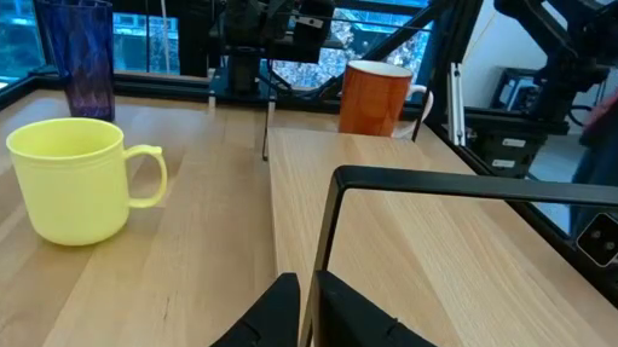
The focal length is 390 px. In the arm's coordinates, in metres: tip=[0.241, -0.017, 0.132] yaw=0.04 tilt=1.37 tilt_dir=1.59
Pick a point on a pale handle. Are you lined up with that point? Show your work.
Pale handle: at (139, 203)
Where the gripper would land if lowered straight down: below the image
Gap right in the image ≈ -0.129 m
Gap up in the image ≈ 0.258 m
Image right, in the arm's axes = (cos(yaw), sin(yaw)) = (cos(0.04), sin(0.04)) = (0.999, 0.040)
Image up, in the arm's axes = (-sin(yaw), cos(yaw)) = (-0.040, 0.999)
Move = gap right × image right + gap up × image up = -0.129 × (0.999, 0.040) + 0.258 × (-0.040, 0.999) = (-0.139, 0.253) m
New position = tip + move = (0.241, -0.017) + (-0.139, 0.253) = (0.102, 0.236) m
Length of the move = √((-0.139)² + 0.253²) = 0.289 m
Lined up (within 0.02 m)? 0.289 ≥ 0.02, so no
